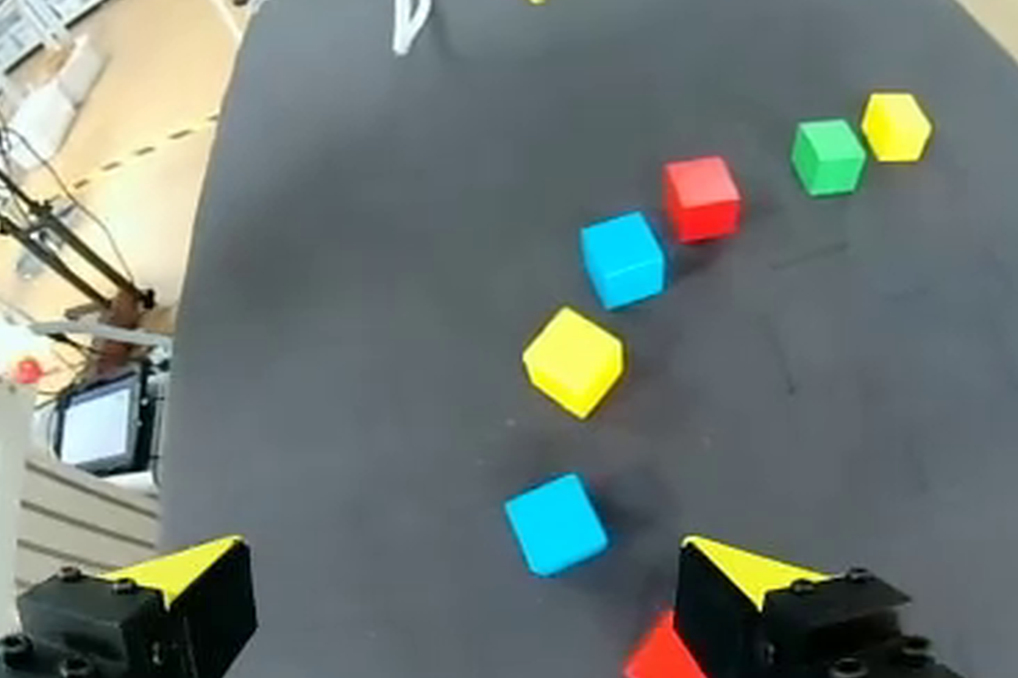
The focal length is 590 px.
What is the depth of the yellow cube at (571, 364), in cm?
24.6
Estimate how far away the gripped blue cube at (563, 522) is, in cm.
22.0
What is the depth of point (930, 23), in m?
0.327
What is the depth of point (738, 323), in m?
0.262
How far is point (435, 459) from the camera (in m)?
0.266
